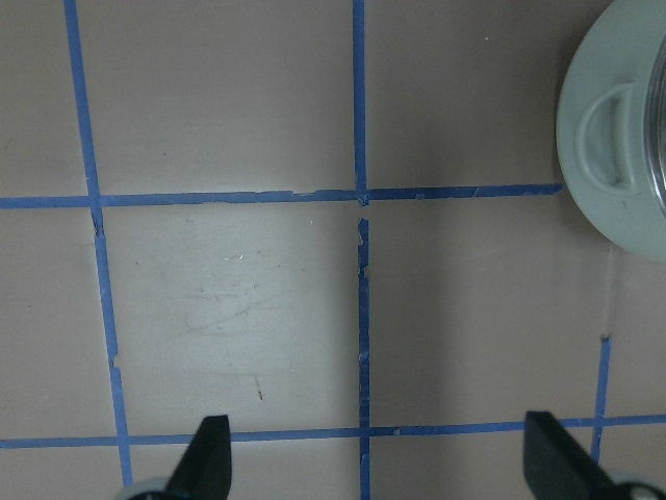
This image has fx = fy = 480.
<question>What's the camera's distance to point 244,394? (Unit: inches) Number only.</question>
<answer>18.6</answer>
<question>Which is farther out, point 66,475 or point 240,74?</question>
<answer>point 66,475</answer>
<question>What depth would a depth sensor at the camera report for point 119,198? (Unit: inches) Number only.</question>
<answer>17.0</answer>
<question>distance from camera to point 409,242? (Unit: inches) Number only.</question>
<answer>17.6</answer>
